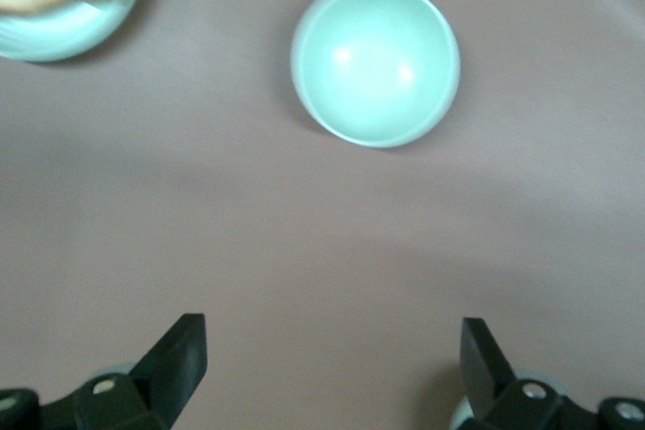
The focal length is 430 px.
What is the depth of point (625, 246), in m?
0.455
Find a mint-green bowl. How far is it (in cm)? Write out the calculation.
Pixel: (376, 61)
Opposite edges: (290, 63), (459, 63)
Size in the image = 459 - 290 = 169 px
Actual size: about 14.3 cm
Distance from the camera = focal length * actual size / size in the image = 430 * 14.3 / 169 = 36.4 cm
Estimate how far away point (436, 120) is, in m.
0.374
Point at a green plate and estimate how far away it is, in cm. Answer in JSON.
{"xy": [66, 31], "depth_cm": 38.6}
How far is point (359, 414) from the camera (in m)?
0.462
